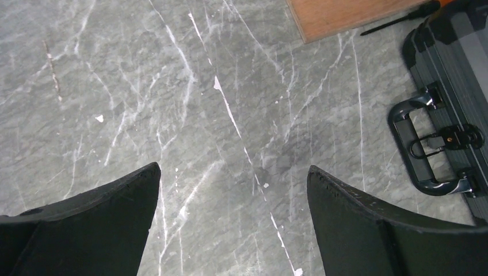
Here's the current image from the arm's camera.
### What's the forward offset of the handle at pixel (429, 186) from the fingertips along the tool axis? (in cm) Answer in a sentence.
In the pointing direction, the distance still to close between the jaws and the handle at pixel (429, 186) is 8.3 cm.

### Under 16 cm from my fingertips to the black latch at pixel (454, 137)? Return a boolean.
False

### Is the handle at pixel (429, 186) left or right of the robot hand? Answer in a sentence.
In the photo, the handle at pixel (429, 186) is found to the right of the gripper.

